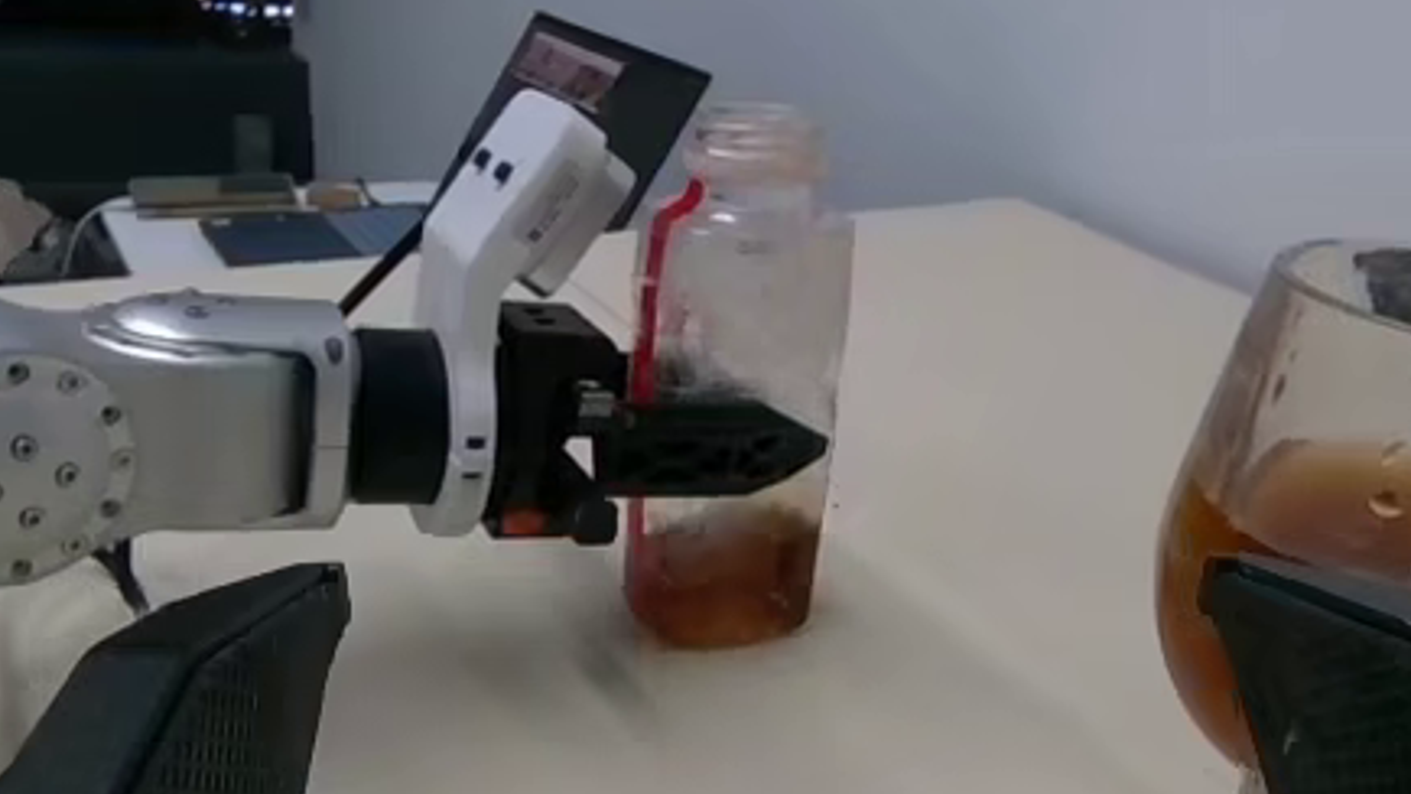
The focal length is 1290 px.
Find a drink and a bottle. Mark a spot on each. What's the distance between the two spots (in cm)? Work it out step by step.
Drink: at (720, 580), depth ≈ 37.8 cm
Bottle: at (742, 261), depth ≈ 33.2 cm
Offset across the image ≈ 8.6 cm
Depth offset = 37.8 - 33.2 = 4.6 cm
Distance = √(offset across the image² + depth offset²) = √(8.6² + 4.6²) = 9.8 cm
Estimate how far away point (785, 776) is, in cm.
34.1
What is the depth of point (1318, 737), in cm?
8.8
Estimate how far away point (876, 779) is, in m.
0.342
